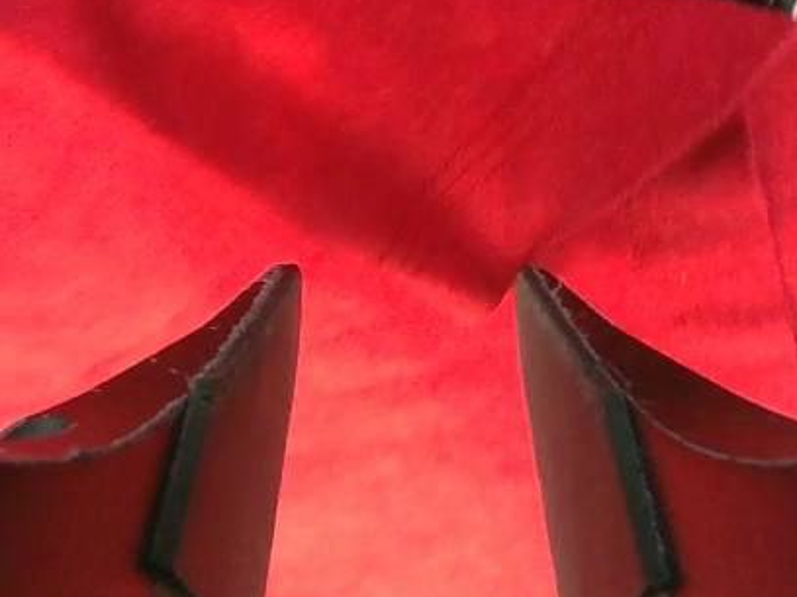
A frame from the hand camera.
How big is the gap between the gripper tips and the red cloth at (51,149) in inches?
around 3 inches
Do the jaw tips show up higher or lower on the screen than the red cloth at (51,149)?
lower
